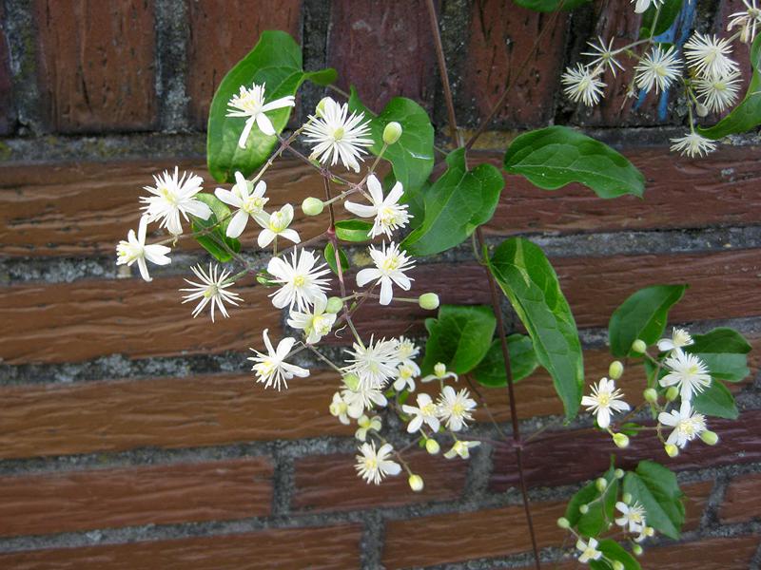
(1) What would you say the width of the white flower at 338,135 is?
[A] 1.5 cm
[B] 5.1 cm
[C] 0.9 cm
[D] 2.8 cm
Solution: D
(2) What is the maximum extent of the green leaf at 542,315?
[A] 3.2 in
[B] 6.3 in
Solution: A
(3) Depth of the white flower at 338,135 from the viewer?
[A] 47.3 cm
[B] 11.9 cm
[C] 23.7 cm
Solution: A
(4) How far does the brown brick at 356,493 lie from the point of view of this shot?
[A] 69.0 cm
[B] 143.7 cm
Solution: A
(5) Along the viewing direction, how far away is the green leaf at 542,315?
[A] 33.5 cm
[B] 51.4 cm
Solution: B
